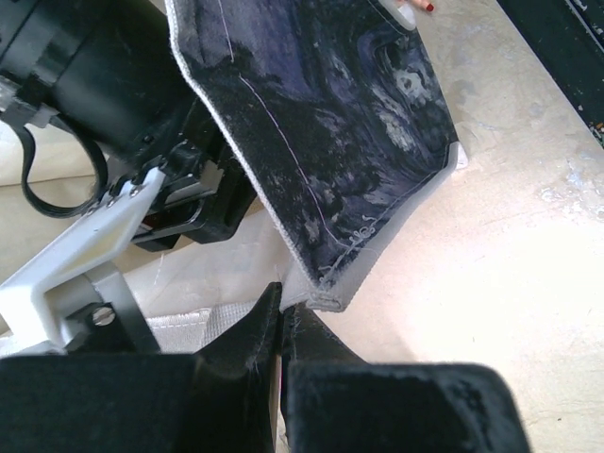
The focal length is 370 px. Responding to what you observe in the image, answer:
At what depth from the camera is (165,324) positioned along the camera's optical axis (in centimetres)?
19.4

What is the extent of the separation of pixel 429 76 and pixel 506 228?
0.162m

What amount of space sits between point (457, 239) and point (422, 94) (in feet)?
0.485

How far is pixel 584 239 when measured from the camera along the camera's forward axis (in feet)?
1.066

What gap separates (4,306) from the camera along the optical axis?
0.101 metres

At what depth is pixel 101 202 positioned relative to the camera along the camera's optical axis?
130mm

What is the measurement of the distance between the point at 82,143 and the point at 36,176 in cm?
29.1

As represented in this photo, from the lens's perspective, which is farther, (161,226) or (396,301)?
(396,301)

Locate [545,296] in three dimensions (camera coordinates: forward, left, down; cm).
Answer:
(34.9, -23.0, 6.5)

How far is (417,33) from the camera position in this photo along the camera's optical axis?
0.340m

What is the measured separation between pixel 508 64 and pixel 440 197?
13.2 centimetres

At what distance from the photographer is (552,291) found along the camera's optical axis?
34.6 cm

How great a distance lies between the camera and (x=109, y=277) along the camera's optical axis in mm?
111

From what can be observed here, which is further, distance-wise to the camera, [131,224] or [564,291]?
[564,291]

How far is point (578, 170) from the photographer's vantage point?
1.037 feet

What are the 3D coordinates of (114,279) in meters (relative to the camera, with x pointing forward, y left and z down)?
(0.112, 0.059, 0.015)

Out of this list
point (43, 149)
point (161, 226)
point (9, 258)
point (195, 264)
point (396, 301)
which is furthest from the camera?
point (396, 301)
